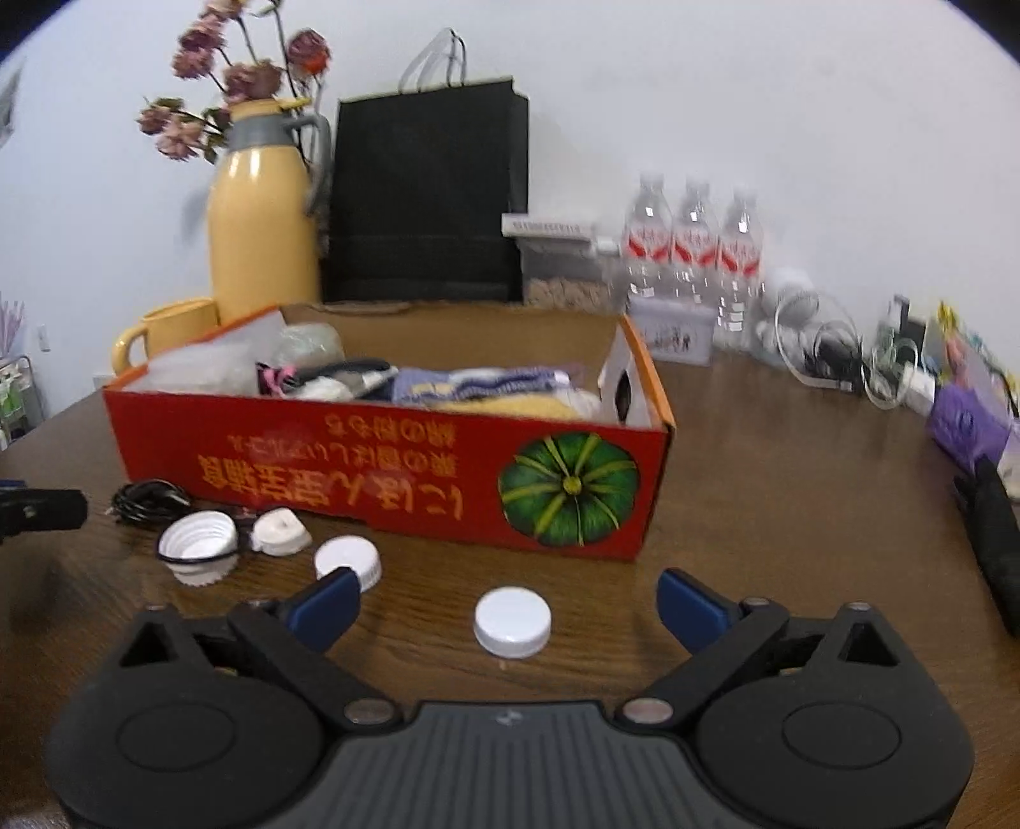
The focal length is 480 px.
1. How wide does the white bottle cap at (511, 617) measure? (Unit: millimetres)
28 mm
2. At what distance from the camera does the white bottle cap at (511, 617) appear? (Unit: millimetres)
171 mm
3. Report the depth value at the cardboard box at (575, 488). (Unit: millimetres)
195 mm
